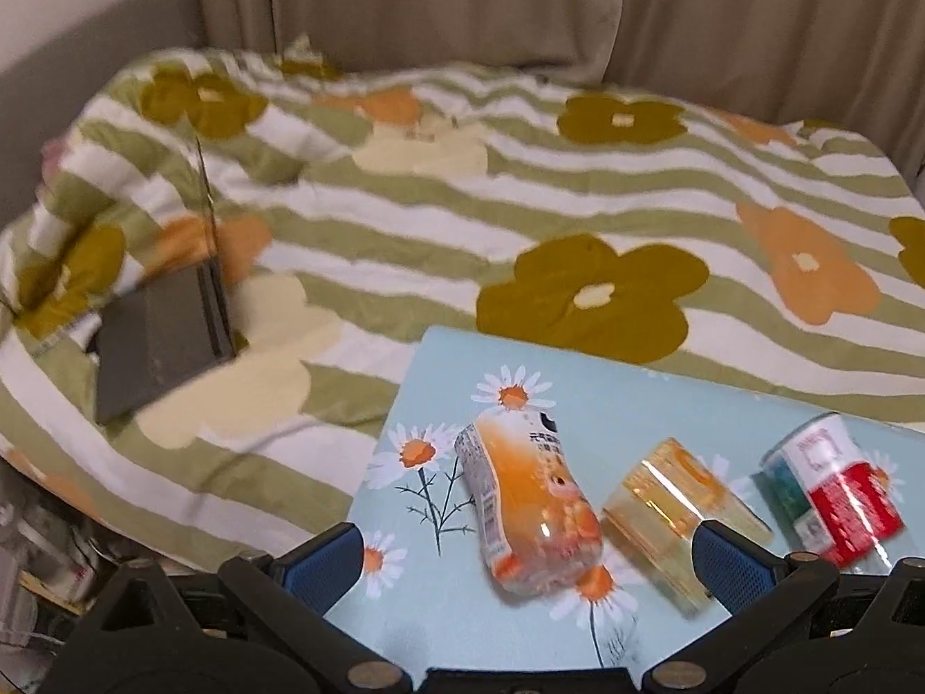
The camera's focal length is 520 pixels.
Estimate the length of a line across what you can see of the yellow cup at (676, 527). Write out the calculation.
True span ≈ 5.5 cm
Edges: (645, 558), (723, 484)
Span in pixels = √((723 - 645)² + (558 - 484)²) = 108 px
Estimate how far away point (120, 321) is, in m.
0.57
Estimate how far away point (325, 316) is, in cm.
59.7
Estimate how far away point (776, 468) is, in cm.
28.7
